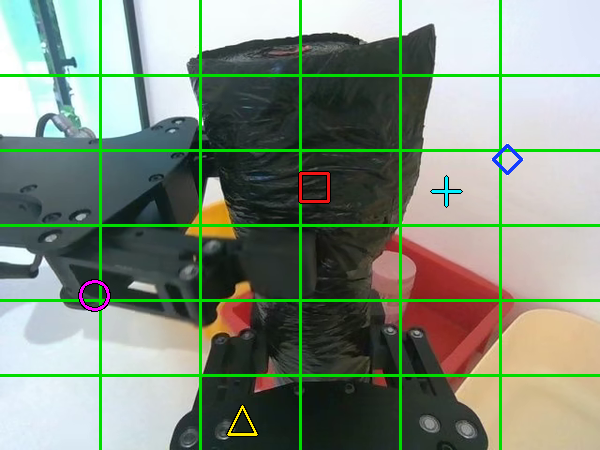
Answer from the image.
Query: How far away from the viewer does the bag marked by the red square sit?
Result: 9.7 cm
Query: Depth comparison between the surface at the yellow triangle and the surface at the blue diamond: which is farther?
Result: the surface at the blue diamond
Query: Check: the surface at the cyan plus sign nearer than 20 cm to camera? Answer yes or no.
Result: no
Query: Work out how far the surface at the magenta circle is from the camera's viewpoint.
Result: 10.9 cm
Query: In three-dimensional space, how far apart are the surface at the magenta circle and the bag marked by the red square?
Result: 7.3 cm
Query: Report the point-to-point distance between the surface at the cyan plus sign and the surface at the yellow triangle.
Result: 35.6 cm
